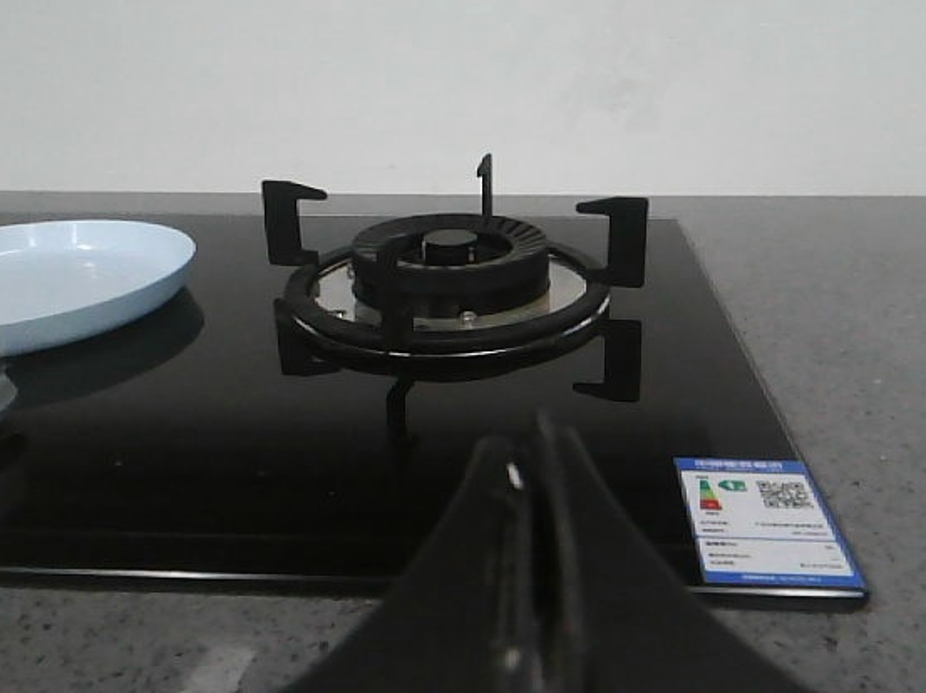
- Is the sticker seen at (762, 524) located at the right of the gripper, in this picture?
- yes
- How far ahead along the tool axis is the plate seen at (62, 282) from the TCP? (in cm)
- 34.5 centimetres along the approach axis.
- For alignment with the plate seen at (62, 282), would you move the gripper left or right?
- Looks like left.
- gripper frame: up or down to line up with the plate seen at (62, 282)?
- Go down.
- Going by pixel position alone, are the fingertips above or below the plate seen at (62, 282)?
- In the photo, the fingertips are below the plate seen at (62, 282).
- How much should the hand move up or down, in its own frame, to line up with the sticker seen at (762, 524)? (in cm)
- It's 9.8 centimetres down.
